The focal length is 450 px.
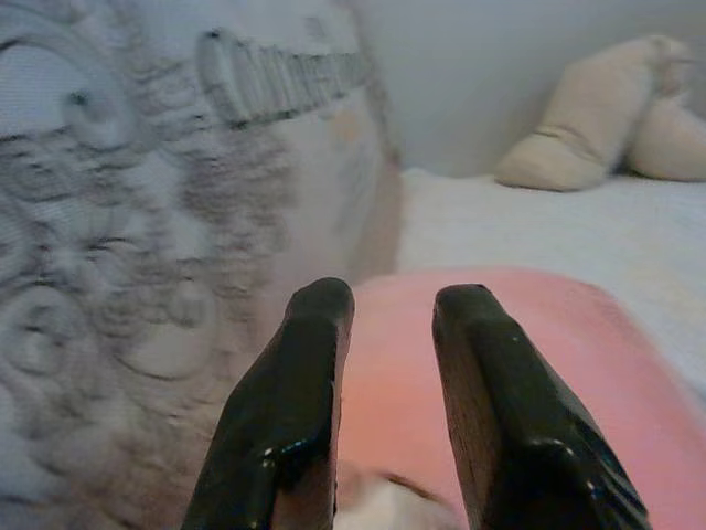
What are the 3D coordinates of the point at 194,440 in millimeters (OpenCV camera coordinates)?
(-67, 71, 182)

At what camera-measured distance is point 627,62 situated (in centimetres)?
91.9

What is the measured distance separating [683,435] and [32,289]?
279 mm

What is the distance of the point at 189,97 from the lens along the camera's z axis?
0.740 feet

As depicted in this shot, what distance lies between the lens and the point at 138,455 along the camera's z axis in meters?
0.152

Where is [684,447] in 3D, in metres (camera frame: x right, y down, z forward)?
(0.154, 0.085, 0.211)

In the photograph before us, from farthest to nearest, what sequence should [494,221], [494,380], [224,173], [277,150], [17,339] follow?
[494,221]
[277,150]
[224,173]
[17,339]
[494,380]

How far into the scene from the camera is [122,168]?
171 millimetres

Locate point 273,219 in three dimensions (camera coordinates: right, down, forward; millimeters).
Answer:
(-57, -32, 302)

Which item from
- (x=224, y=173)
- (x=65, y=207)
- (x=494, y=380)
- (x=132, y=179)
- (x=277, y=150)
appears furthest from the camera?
(x=277, y=150)

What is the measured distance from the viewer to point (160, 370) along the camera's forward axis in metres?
0.169

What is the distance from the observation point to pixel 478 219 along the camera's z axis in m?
0.841

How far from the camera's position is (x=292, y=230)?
0.334 metres

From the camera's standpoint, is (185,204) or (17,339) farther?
(185,204)

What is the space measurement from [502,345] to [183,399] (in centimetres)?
14.8

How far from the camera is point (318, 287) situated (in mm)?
101

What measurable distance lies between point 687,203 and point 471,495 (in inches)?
38.17

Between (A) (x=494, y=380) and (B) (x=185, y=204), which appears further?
(B) (x=185, y=204)

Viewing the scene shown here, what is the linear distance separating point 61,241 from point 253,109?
7.51 inches

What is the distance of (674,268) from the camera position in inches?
23.96

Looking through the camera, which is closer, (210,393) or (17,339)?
(17,339)

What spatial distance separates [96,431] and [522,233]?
73.5 centimetres
